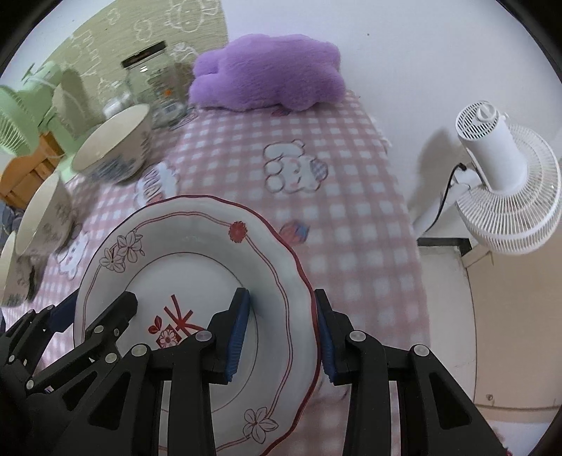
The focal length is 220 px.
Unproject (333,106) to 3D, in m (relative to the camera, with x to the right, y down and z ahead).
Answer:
(0.081, -0.199, 0.268)

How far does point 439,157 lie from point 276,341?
23.34 inches

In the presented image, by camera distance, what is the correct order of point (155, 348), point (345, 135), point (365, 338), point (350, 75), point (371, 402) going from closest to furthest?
point (371, 402), point (365, 338), point (155, 348), point (345, 135), point (350, 75)

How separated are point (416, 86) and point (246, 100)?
0.329 m

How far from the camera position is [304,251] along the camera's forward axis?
170 millimetres

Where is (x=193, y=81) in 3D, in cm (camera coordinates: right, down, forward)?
(-13.7, -25.3, 25.5)

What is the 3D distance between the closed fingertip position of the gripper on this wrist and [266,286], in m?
0.022

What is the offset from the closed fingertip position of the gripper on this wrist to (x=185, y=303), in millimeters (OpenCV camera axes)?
(-63, 5, 0)

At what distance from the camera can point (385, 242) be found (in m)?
0.169

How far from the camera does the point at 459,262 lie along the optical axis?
87.2 cm

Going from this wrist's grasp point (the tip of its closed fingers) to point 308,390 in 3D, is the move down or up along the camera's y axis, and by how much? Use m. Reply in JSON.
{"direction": "down", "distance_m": 0.029}

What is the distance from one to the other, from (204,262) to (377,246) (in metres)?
0.135

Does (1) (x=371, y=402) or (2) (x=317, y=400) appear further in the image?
(2) (x=317, y=400)

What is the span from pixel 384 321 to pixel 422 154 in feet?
1.599

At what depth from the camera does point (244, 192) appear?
20.1 centimetres

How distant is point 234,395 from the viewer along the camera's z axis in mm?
100

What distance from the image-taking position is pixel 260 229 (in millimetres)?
117

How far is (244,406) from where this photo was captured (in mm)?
89

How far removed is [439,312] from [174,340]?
1.101 m

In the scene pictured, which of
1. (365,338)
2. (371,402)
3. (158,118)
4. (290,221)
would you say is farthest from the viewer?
(158,118)

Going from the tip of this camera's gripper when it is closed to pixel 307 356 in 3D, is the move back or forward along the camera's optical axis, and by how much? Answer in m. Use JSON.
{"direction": "back", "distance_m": 0.043}

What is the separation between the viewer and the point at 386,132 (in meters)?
0.390

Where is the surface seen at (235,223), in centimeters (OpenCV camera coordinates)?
(-2.5, -1.0, 12.3)

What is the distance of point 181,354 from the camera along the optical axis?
0.063 meters

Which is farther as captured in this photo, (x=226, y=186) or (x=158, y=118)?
(x=158, y=118)

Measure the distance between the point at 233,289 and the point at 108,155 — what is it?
7.44 inches

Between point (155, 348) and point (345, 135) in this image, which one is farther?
point (345, 135)
